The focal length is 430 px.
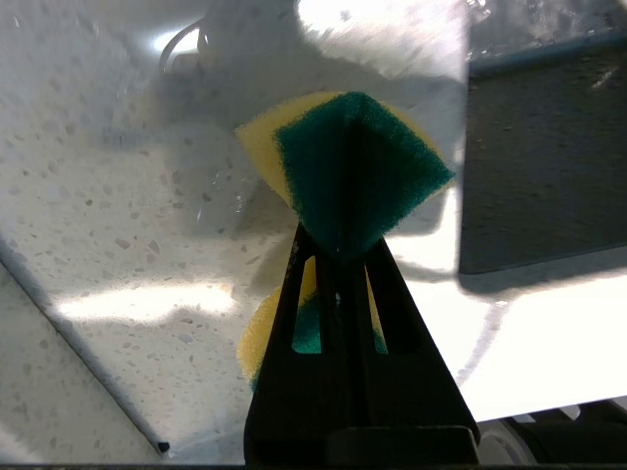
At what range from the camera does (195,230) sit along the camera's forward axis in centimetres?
13.6

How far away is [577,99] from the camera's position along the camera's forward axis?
0.277m

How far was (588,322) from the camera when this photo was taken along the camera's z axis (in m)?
0.197

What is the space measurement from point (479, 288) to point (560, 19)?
0.813 ft

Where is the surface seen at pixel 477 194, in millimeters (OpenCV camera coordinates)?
(86, -21, 226)

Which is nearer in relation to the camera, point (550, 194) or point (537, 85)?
point (550, 194)

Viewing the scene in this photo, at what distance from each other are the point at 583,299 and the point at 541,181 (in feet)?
0.231

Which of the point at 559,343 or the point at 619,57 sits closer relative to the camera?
the point at 559,343

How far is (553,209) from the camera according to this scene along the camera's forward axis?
214mm

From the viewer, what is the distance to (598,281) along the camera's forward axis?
182 millimetres

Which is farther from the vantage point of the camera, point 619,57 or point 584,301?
point 619,57

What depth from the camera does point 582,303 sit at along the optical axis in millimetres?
189

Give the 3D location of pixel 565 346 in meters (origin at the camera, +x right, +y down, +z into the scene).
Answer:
(0.119, 0.053, 0.203)

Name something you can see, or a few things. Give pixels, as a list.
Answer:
- yellow-and-green sponge [347,170]

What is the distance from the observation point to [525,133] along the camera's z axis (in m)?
0.261

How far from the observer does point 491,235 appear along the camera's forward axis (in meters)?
0.203

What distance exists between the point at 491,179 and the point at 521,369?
10.0 cm

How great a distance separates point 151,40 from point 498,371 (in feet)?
0.651
